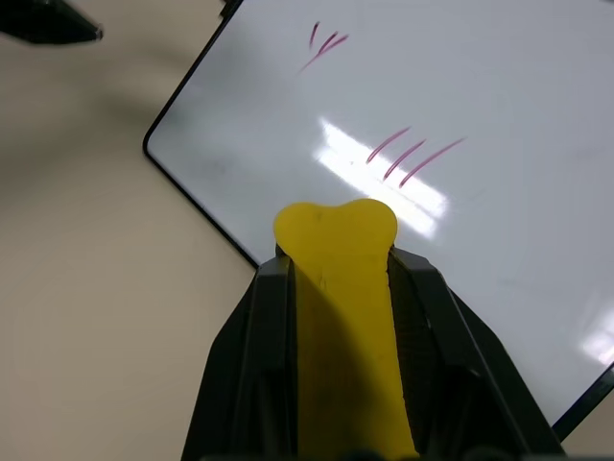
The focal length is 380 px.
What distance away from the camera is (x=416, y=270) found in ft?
0.270

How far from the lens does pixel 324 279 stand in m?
0.096

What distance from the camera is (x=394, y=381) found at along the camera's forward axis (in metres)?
0.085

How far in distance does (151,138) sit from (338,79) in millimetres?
132

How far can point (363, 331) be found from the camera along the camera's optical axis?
0.090m

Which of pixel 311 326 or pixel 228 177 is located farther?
pixel 228 177

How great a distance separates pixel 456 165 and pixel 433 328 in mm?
129

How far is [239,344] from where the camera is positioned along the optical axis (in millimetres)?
67

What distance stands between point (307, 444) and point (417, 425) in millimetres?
24

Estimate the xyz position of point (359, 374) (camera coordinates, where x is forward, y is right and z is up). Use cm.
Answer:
(8.7, 1.3, -3.3)

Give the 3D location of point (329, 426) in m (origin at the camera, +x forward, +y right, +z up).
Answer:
(0.082, 0.006, -0.043)

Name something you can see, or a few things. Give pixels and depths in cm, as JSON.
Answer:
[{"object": "eraser", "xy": [335, 288], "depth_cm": 9.5}, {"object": "strokes", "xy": [398, 160], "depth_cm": 18.7}]

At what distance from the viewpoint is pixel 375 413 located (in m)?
0.083

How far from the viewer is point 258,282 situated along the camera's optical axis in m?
0.082

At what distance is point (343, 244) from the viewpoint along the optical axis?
0.328 ft

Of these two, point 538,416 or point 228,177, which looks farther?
point 228,177

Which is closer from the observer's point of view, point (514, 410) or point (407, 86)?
point (514, 410)

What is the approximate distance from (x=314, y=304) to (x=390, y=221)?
0.101ft
